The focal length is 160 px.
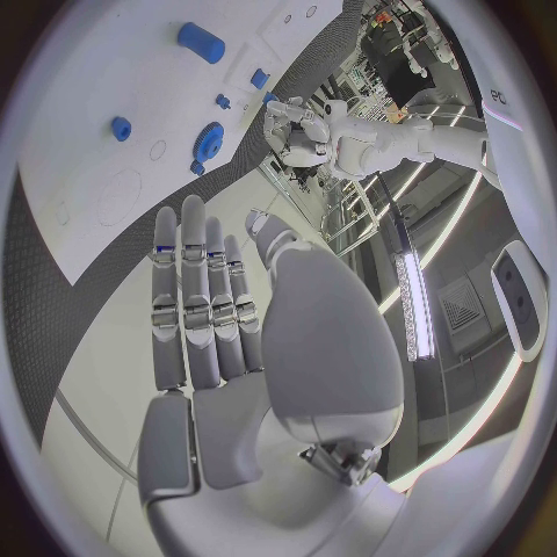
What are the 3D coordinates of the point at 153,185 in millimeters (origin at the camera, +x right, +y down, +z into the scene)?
(-175, -110, 175)

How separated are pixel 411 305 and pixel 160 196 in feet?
2.814

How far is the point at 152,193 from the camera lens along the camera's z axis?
185mm

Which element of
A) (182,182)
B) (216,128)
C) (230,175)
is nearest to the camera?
(216,128)

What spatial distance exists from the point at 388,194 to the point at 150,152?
0.896 metres

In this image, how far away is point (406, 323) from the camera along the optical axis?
50.3 centimetres

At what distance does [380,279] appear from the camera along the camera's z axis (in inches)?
99.88

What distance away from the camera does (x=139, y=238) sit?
0.752 ft

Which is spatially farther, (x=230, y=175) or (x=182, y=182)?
(x=230, y=175)

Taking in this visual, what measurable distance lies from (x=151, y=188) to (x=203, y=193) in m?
0.238

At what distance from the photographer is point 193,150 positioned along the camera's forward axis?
0.674 ft

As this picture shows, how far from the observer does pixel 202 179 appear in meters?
0.326

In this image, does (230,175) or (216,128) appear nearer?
(216,128)

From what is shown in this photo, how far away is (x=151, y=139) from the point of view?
0.116 m

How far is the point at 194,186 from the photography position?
31.2 centimetres

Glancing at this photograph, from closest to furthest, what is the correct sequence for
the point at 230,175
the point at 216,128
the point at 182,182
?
the point at 216,128 < the point at 182,182 < the point at 230,175

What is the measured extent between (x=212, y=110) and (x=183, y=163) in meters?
0.083

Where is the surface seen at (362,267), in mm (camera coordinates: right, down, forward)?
(1705, -175, 2724)

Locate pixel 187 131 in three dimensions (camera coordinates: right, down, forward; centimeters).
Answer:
(-11.8, -16.3, 16.1)

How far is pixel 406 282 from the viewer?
544 millimetres

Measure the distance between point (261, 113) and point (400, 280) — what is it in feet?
2.364
